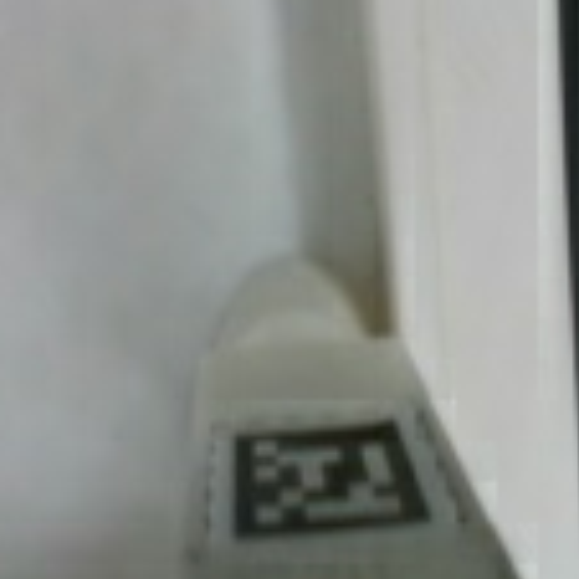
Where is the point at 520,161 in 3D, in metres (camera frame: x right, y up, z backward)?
(0.036, 0.011, -0.126)

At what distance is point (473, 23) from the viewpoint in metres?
0.12

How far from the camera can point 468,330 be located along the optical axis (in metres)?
0.13

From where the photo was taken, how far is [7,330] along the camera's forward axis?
155mm

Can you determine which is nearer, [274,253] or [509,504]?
[509,504]

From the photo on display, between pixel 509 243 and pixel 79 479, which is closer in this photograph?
pixel 509 243

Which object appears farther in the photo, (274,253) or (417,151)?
(274,253)

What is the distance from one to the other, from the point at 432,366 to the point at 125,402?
2.42 inches

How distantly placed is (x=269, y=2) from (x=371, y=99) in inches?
0.84

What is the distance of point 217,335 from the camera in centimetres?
15.5

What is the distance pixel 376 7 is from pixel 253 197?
0.126ft

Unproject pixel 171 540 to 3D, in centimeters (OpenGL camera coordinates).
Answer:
(-2.3, -2.8, -16.0)

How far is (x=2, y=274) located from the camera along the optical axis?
0.504ft

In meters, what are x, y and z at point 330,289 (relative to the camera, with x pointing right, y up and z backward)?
(0.007, 0.000, -0.145)

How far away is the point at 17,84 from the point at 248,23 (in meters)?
0.04

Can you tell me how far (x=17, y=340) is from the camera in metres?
0.15

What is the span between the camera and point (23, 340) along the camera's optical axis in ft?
0.51

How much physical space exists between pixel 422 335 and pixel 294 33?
0.04 meters

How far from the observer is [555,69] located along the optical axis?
0.12 m

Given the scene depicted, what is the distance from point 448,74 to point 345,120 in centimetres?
3.0

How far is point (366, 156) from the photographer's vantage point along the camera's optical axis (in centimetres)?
15.2
